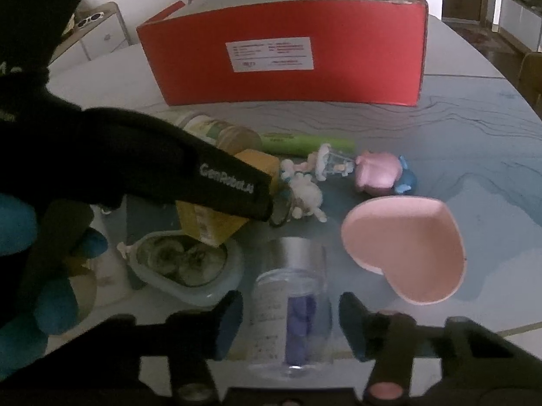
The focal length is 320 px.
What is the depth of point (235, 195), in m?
0.120
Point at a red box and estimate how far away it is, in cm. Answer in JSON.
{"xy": [341, 33], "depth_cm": 22.8}
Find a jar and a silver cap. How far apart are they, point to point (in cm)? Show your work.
Jar: at (290, 329), depth ≈ 12.7 cm
Silver cap: at (295, 253), depth ≈ 15.1 cm
Difference in the image plane ≈ 3.0 cm
Depth difference = 15.1 − 12.7 = 2.4 cm
Total distance = √(difference in the image plane² + depth difference²) = √(3.0² + 2.4²) = 3.8 cm
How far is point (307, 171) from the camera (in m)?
0.207
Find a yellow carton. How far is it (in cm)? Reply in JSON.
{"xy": [208, 225], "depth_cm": 16.0}
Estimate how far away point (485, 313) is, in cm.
15.2
